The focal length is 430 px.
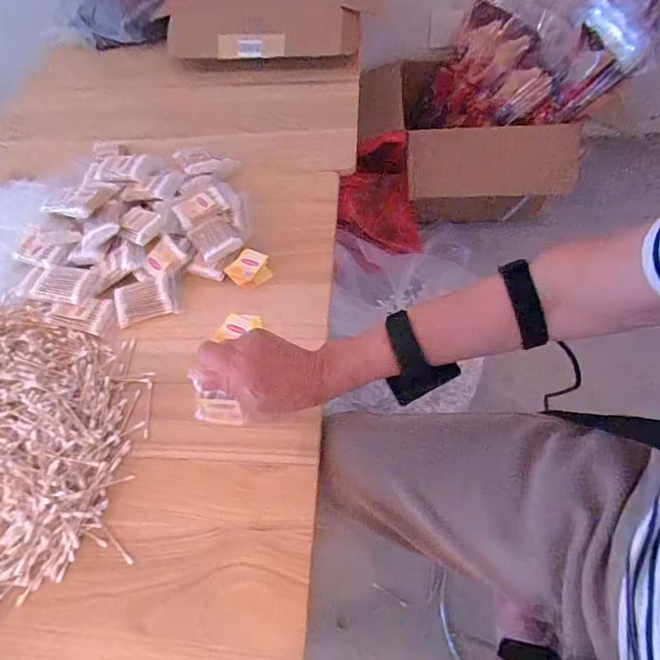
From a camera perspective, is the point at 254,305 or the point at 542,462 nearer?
the point at 542,462

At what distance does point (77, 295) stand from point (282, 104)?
527 millimetres

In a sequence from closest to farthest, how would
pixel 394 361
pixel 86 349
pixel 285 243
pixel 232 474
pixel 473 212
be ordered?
pixel 394 361
pixel 232 474
pixel 86 349
pixel 285 243
pixel 473 212

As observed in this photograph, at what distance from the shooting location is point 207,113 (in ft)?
2.74

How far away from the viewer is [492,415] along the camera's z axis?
0.48 m

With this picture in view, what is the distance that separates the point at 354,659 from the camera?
2.605 ft

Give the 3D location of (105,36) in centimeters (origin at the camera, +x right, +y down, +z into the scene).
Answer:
(-51.9, -68.0, 100.0)

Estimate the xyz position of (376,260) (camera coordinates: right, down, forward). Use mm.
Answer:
(113, -169, 1051)

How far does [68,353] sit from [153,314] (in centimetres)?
11.4

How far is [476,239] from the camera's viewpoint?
4.410 feet

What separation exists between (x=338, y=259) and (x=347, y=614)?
732 millimetres

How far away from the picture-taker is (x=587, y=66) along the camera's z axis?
933mm

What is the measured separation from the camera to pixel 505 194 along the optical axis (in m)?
1.20

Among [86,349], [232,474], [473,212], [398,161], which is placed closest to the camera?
[232,474]

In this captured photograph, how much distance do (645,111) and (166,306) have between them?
122.8cm

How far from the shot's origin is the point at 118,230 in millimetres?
614

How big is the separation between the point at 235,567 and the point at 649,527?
35.1cm

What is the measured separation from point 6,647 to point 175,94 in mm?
911

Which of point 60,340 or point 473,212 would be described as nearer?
point 60,340

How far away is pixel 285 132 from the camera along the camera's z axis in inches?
31.22

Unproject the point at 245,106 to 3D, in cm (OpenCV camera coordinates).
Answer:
(-15.9, -42.0, 81.2)

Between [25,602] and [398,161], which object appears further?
[398,161]

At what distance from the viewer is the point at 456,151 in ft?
3.56
